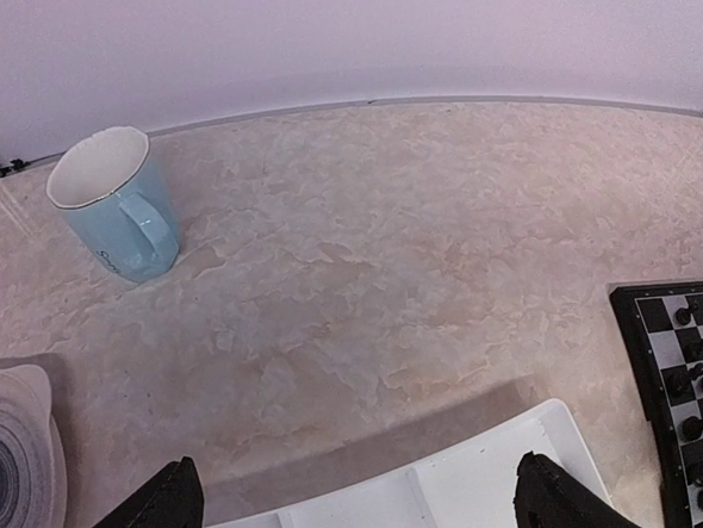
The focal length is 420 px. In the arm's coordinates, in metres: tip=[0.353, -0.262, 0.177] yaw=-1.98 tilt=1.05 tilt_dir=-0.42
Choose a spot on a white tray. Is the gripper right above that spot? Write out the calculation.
White tray: at (439, 509)
Where the gripper would land: (350, 512)
Gap right in the image: about 0.055 m
Gap up in the image: about -0.001 m
Image right, in the arm's axes = (cos(yaw), sin(yaw)) = (cos(-1.98), sin(-1.98)) = (-0.398, -0.917)
Image up, in the arm's axes = (-sin(yaw), cos(yaw)) = (0.917, -0.398)
Move = gap right * image right + gap up * image up = 0.055 * (-0.398, -0.917) + (-0.001) * (0.917, -0.398) = (-0.023, -0.050) m
Target = tip + move = (0.353, -0.262) + (-0.023, -0.050) = (0.330, -0.312) m
Distance to move = sqrt((-0.023)^2 + (-0.050)^2) = 0.055 m
Lined up (within 0.02 m)? 0.055 >= 0.02, so no
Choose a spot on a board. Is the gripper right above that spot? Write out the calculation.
Board: at (655, 339)
Where the gripper would land: (350, 512)
Gap right in the image: about 0.246 m
Gap up in the image: about 0.099 m
Image right, in the arm's axes = (cos(yaw), sin(yaw)) = (cos(-1.98), sin(-1.98)) = (-0.398, -0.917)
Image up, in the arm's axes = (-sin(yaw), cos(yaw)) = (0.917, -0.398)
Move = gap right * image right + gap up * image up = 0.246 * (-0.398, -0.917) + 0.099 * (0.917, -0.398) = (-0.007, -0.265) m
Target = tip + move = (0.353, -0.262) + (-0.007, -0.265) = (0.346, -0.527) m
Distance to move = sqrt((-0.007)^2 + (-0.265)^2) = 0.265 m
Lined up (within 0.02 m)? 0.265 >= 0.02, so no
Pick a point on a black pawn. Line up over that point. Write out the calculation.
Black pawn: at (685, 312)
Where the gripper would land: (350, 512)
Gap right in the image: about 0.285 m
Gap up in the image: about 0.116 m
Image right, in the arm's axes = (cos(yaw), sin(yaw)) = (cos(-1.98), sin(-1.98)) = (-0.398, -0.917)
Image up, in the arm's axes = (-sin(yaw), cos(yaw)) = (0.917, -0.398)
Move = gap right * image right + gap up * image up = 0.285 * (-0.398, -0.917) + 0.116 * (0.917, -0.398) = (-0.007, -0.308) m
Target = tip + move = (0.353, -0.262) + (-0.007, -0.308) = (0.346, -0.570) m
Distance to move = sqrt((-0.007)^2 + (-0.308)^2) = 0.308 m
Lined up before the move (within 0.02 m)? 0.308 >= 0.02, so no
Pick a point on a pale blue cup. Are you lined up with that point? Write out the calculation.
Pale blue cup: at (110, 175)
Where the gripper would land: (350, 512)
Gap right in the image: about -0.185 m
Gap up in the image: about 0.216 m
Image right, in the arm's axes = (cos(yaw), sin(yaw)) = (cos(-1.98), sin(-1.98)) = (-0.398, -0.917)
Image up, in the arm's axes = (-sin(yaw), cos(yaw)) = (0.917, -0.398)
Move = gap right * image right + gap up * image up = -0.185 * (-0.398, -0.917) + 0.216 * (0.917, -0.398) = (0.272, 0.084) m
Target = tip + move = (0.353, -0.262) + (0.272, 0.084) = (0.625, -0.178) m
Distance to move = sqrt(0.272^2 + 0.084^2) = 0.285 m
Lined up (within 0.02 m)? 0.285 >= 0.02, so no
